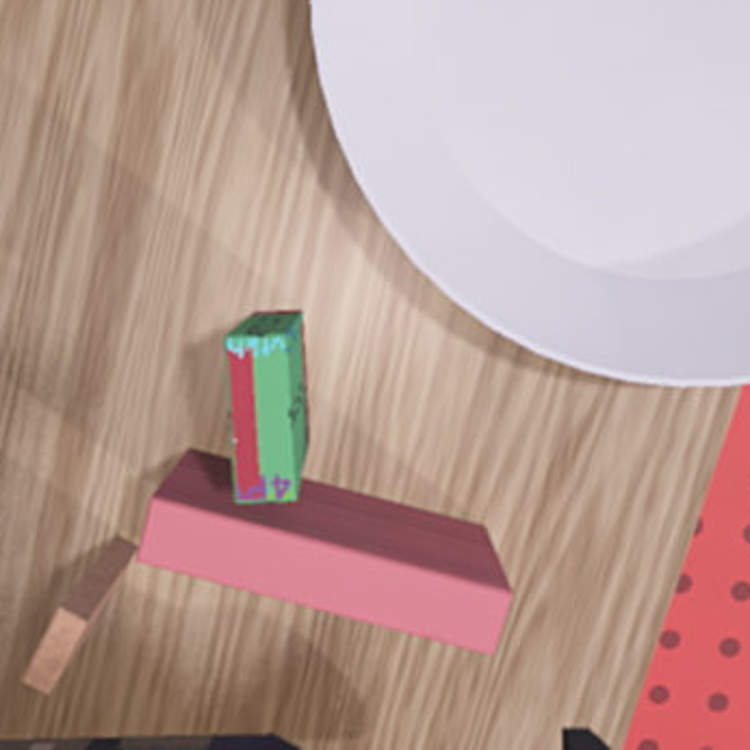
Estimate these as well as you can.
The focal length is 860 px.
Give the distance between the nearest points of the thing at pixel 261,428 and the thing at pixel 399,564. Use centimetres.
0.8

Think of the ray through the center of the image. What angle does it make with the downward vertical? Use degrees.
10

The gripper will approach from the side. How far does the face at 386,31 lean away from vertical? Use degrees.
50

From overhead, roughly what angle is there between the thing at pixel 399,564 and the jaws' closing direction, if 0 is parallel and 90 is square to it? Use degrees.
16

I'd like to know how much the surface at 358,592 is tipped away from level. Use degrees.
0

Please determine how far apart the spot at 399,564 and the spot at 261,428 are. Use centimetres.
5.2

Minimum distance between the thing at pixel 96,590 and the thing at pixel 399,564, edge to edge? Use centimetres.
2.0

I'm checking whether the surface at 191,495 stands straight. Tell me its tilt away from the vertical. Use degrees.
0

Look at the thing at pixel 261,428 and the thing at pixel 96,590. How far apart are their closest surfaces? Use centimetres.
5.3

